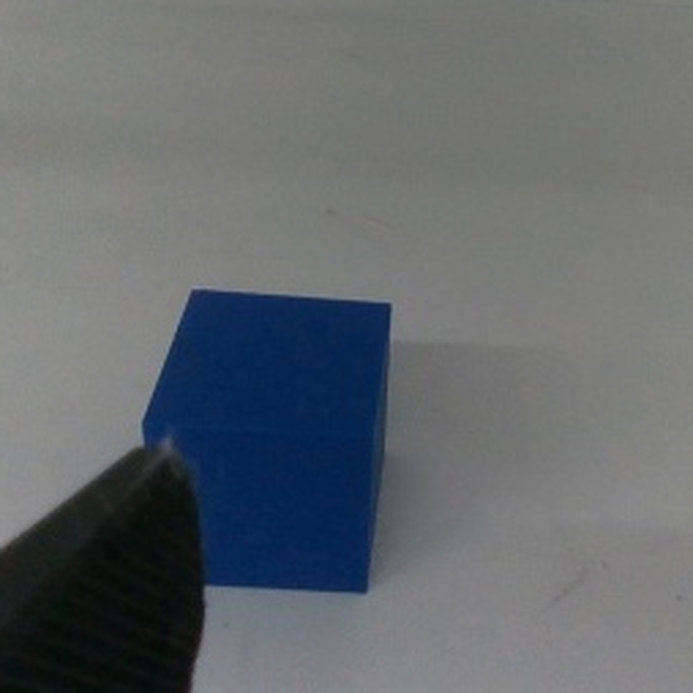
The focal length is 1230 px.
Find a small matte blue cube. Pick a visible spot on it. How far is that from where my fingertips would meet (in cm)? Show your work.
Where the fingertips would meet: pixel (573, 541), depth ≈ 11.9 cm
Small matte blue cube: pixel (271, 435), depth ≈ 26.8 cm
Forward = object depth - fingertip depth = 26.8 - 11.9 = 14.9 cm
Right of the fingertips ≈ -5.6 cm
Down from the fingertips ≈ 1.7 cm
Distance = √(forward² + right² + down²) = √(14.9² + (-5.6)² + 1.7²) = 16.0 cm
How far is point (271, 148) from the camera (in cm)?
48.5
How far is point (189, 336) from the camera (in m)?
0.293
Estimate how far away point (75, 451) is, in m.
0.329
